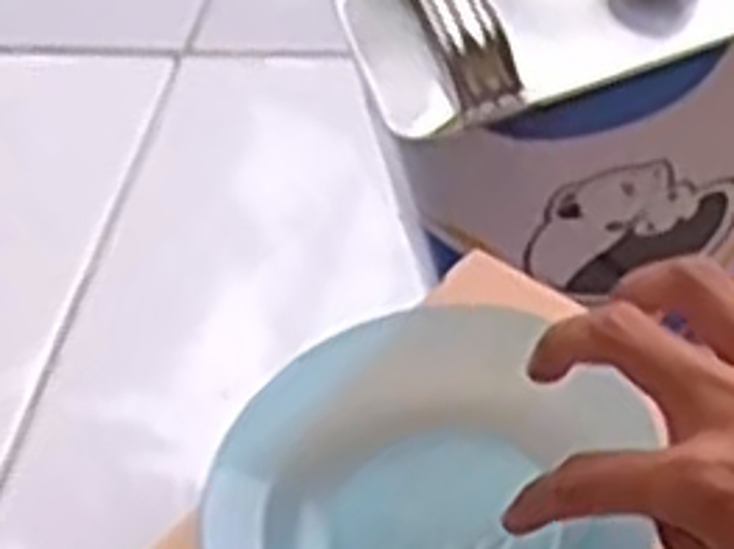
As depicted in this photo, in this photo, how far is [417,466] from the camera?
18.98 inches

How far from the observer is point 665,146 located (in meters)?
0.634

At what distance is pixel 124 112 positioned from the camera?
3.521 ft

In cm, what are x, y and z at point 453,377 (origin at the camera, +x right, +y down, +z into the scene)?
(2.6, 3.1, 49.0)

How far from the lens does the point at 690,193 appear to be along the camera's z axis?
2.136 ft

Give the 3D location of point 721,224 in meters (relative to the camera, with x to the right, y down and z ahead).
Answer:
(0.148, -0.021, 0.666)

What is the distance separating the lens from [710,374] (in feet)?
1.269

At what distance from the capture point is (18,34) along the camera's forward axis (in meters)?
1.090

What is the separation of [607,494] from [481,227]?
250mm

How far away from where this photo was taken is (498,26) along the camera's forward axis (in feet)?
1.973

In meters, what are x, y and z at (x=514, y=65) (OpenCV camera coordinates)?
(0.055, -0.078, 0.605)

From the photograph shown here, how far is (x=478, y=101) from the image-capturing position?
605mm

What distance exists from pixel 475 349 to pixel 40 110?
0.645m

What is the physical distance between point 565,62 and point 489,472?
191 millimetres

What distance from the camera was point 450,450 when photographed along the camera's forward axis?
483mm
